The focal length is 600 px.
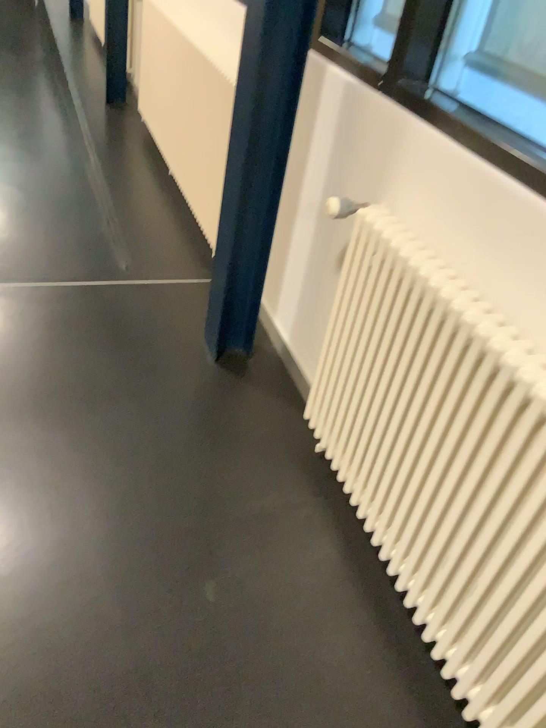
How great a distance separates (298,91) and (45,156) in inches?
98.9

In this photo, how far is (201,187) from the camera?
3.06 meters

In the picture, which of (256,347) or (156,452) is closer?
(156,452)

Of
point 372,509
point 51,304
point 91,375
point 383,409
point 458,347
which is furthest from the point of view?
point 51,304

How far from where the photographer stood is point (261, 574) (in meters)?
1.62

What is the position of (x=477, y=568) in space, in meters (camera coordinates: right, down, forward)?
(0.43, 0.45, 1.27)

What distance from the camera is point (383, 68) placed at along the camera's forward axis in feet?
5.67

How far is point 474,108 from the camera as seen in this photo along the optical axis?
5.29 feet

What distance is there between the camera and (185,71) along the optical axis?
130 inches

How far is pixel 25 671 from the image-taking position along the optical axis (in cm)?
133

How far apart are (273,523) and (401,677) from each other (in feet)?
1.70

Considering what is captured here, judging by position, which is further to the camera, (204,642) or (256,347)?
(256,347)

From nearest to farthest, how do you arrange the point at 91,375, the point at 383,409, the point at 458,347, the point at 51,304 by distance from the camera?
the point at 458,347 → the point at 383,409 → the point at 91,375 → the point at 51,304

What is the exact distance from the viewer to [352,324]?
5.56ft

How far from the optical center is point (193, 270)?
283 cm

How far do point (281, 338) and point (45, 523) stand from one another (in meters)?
1.17

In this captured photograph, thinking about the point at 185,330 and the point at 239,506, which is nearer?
the point at 239,506

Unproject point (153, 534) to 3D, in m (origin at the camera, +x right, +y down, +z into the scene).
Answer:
(-0.32, 0.49, 1.66)

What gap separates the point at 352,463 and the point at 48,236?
199cm

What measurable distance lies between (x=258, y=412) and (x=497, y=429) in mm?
1092

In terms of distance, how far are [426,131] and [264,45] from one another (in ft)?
1.95

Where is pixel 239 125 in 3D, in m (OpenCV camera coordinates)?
(-0.11, -0.74, 1.94)

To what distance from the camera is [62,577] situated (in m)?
1.51
